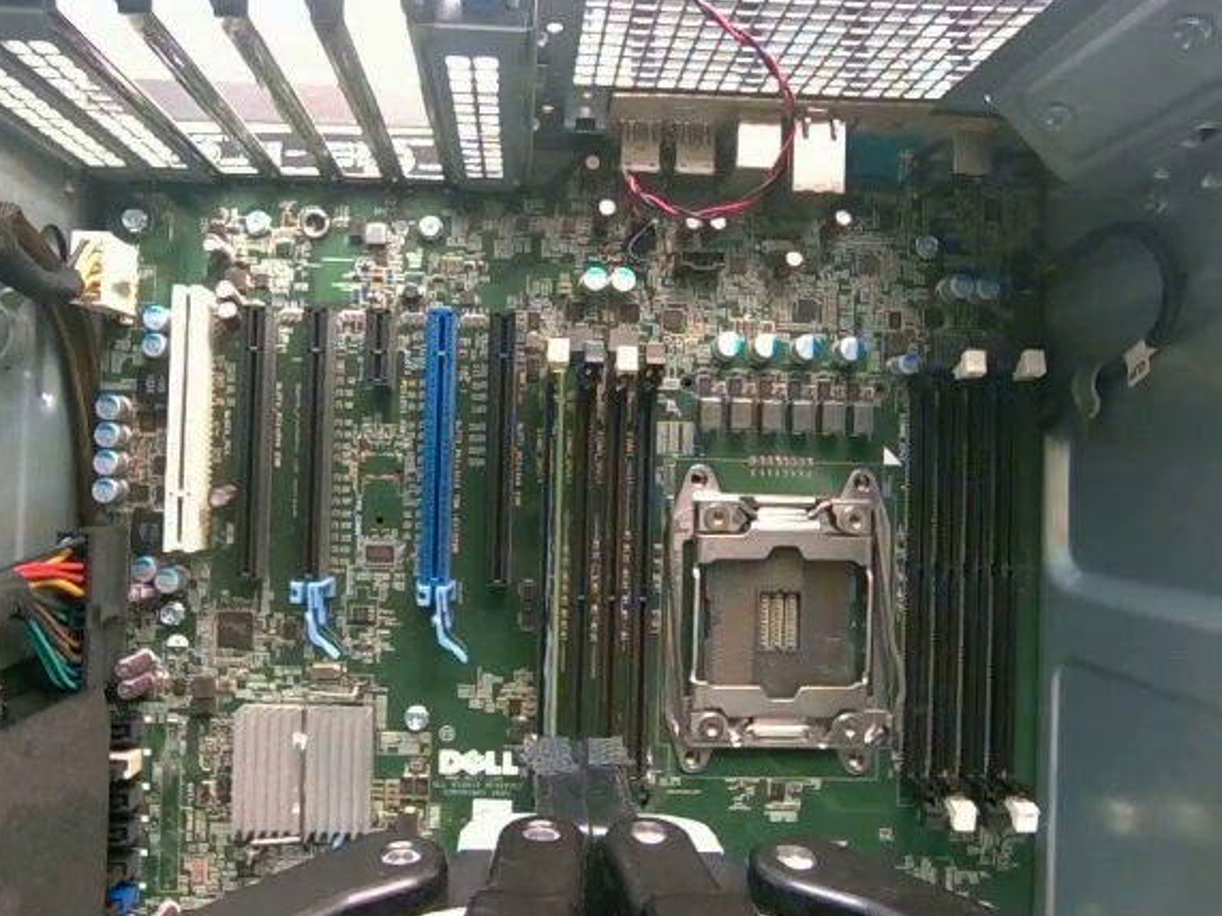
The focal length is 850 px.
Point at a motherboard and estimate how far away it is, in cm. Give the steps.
Pixel: (486, 478)
Endpoints: (124, 522), (1036, 526)
Apparent size = sqrt((1036 - 124)**2 + (526 - 522)**2) = 912 px
Real size ~ 31.0 cm
Distance from the camera = focal length * real size / apparent size = 850 * 31.0 / 912 = 28.9 cm
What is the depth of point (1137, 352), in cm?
24.9
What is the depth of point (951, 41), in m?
0.219
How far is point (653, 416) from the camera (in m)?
0.284
